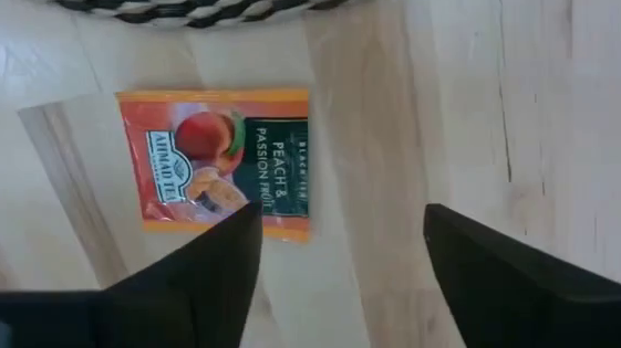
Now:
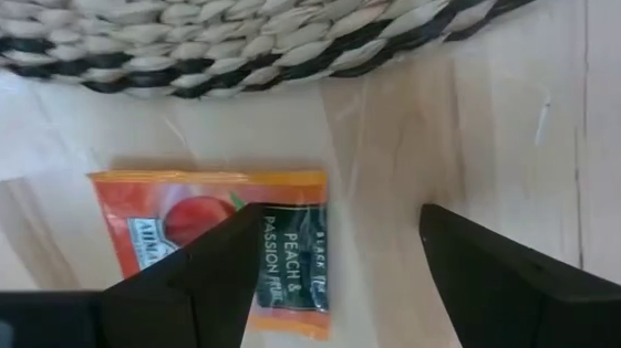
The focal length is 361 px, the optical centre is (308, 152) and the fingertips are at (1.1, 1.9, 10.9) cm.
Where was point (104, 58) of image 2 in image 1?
out of view
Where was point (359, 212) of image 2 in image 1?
[335, 125]
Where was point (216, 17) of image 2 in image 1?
out of view
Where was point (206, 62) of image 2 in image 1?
out of view
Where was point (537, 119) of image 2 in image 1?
[468, 46]
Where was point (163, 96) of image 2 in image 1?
[180, 27]
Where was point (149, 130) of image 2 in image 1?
[166, 56]
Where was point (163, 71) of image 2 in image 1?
[182, 4]
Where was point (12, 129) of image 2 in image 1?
[54, 58]
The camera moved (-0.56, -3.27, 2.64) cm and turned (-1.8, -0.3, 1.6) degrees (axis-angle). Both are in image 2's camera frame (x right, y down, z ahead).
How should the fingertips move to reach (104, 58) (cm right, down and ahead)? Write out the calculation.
Match in image 1: out of view, so can't triangulate
Estimated depth ~ 9.9 cm
Right of the camera = (x - centre x) * depth / focal length = (104 - 308) * 9.9 / 361 = -5.6 cm
Down from the camera = (y - centre y) * depth / focal length = (58 - 152) * 9.9 / 361 = -2.6 cm
Offset = (right, down, depth) - fingertips = (-5.6, -2.6, 9.9) - (1.1, 1.9, 10.9) = (-6.7, -4.5, -1.0) cm
Would closing now pinch that exact spot? no
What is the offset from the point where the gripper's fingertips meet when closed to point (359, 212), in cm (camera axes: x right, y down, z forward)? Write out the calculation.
Match in image 1: (335, 125)
Lens distortion: small
Without the rotation = (335, 125) rotated by (1.8, 0.3, -1.6) degrees = (336, 113)
Disparity in y = 113 - 212 = -99 px
Pixels from centre = 113 - 152 = -39 px
Depth = (focal length * move down - pixels from centre * move ahead) / disparity = (361 * (-3.27) - (-39) * 2.64) / (-99) = (-1180.47 - (-102.96)) / (-99) = -1077.51 / (-99) = 10.9 cm
Right of the camera = (x - centre x) * depth / focal length = (359 - 308) * 10.9 / 361 = 1.5 cm
Down from the camera = (y - centre y) * depth / focal length = (212 - 152) * 10.9 / 361 = 1.8 cm
Offset = (right, down, depth) - fingertips = (1.5, 1.8, 10.9) - (1.1, 1.9, 10.9) = (0.4, -0.1, 0.0) cm
Would closing now pinch that exact spot? yes
